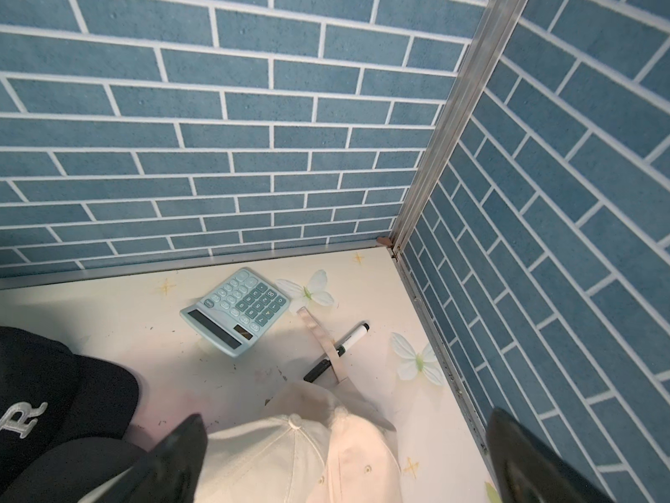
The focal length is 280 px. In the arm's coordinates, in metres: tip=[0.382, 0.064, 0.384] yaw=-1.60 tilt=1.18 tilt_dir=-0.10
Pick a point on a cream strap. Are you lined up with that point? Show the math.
Cream strap: pixel (311, 322)
Going straight down, the gripper lands at: (299, 483)
Gap right in the picture ≈ 0.008 m
Gap up in the picture ≈ 0.240 m
Picture right, in the arm's axes = (cos(yaw), sin(yaw)) = (cos(-1.60), sin(-1.60)) = (-0.029, -1.000)
Picture up, in the arm's axes = (-sin(yaw), cos(yaw)) = (1.000, -0.029)
Move = gap right × picture right + gap up × picture up = 0.008 × (-0.029, -1.000) + 0.240 × (1.000, -0.029) = (0.240, -0.015) m
New position = tip + move = (0.382, 0.064) + (0.240, -0.015) = (0.622, 0.049) m
Distance to move = √(0.240² + (-0.015)²) = 0.240 m
Lined up (within 0.02 m)? 0.240 ≥ 0.02, so no
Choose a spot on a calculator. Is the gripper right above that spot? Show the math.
Calculator: pixel (235, 313)
Going straight down, the gripper lands at: (299, 483)
Gap right in the picture ≈ -0.126 m
Gap up in the picture ≈ 0.229 m
Picture right, in the arm's axes = (cos(yaw), sin(yaw)) = (cos(-1.60), sin(-1.60)) = (-0.029, -1.000)
Picture up, in the arm's axes = (-sin(yaw), cos(yaw)) = (1.000, -0.029)
Move = gap right × picture right + gap up × picture up = -0.126 × (-0.029, -1.000) + 0.229 × (1.000, -0.029) = (0.233, 0.119) m
New position = tip + move = (0.382, 0.064) + (0.233, 0.119) = (0.615, 0.183) m
Distance to move = √(0.233² + 0.119²) = 0.262 m
Lined up (within 0.02 m)? 0.262 ≥ 0.02, so no
